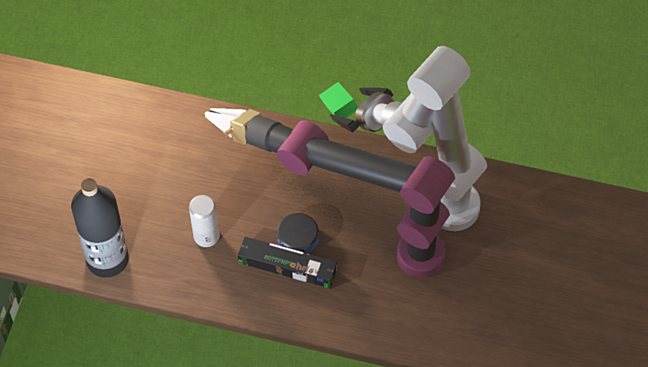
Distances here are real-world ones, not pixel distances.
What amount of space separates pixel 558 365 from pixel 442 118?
558 mm

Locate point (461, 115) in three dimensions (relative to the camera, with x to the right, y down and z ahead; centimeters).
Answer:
(26.4, -12.9, 357.2)

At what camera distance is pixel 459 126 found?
3.579 metres

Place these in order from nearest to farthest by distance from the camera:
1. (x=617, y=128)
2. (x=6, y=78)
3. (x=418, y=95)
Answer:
(x=418, y=95) < (x=6, y=78) < (x=617, y=128)

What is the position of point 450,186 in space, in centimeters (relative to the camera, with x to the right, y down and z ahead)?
(25.0, 0.5, 369.1)

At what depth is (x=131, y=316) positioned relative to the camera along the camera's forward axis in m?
4.693

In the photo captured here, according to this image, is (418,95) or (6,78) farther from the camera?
(6,78)

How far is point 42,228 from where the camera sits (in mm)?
3857

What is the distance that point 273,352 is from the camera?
4.642 meters

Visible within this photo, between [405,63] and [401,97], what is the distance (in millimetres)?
109

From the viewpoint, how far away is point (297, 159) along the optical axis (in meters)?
3.680

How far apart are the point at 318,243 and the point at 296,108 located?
3.918 ft

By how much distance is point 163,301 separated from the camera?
3773 millimetres

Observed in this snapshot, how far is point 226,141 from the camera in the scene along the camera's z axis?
395.1cm

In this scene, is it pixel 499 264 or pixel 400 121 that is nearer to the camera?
pixel 400 121

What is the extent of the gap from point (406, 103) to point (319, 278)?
16.81 inches

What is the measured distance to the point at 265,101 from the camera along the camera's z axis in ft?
16.383
